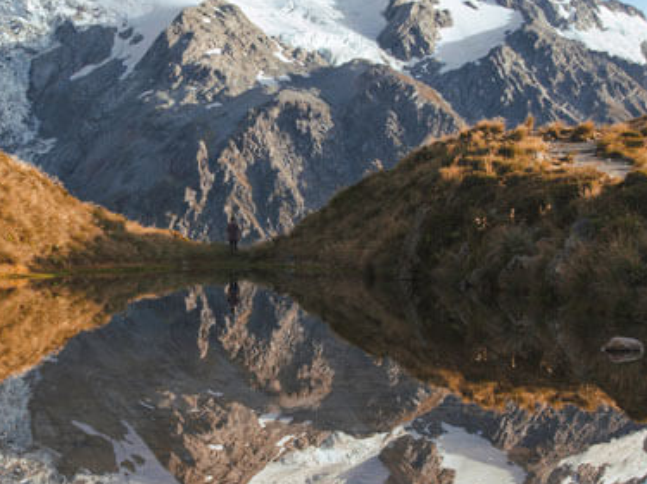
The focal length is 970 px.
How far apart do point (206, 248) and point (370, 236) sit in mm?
9364

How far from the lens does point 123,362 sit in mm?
11194

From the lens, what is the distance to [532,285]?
66.9 ft

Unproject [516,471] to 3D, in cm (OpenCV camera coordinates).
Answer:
(118, 142, 621)

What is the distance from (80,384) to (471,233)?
17.3 m

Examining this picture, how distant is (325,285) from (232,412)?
20.3 meters

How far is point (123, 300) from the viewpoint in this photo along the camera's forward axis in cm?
2070

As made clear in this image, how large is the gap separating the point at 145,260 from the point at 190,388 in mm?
25878

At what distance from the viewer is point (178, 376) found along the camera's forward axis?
10.6 metres

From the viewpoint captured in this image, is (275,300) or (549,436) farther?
(275,300)

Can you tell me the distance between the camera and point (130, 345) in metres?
12.9

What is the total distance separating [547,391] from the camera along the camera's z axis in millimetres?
8804

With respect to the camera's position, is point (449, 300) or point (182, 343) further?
point (449, 300)

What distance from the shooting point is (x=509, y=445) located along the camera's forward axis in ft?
22.8

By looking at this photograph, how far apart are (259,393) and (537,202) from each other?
561 inches

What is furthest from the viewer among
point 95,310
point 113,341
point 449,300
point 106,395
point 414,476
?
point 449,300

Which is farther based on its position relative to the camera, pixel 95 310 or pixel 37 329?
pixel 95 310

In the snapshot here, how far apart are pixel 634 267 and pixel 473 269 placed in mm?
7650

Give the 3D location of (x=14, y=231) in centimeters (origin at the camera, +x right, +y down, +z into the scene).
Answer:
(-889, -29, 2711)

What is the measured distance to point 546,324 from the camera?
1521 centimetres

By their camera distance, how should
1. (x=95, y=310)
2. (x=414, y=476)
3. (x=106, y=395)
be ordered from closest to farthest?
(x=414, y=476), (x=106, y=395), (x=95, y=310)

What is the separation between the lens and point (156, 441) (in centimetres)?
708

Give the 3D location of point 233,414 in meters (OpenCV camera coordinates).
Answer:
(-0.80, 1.52, 8.51)
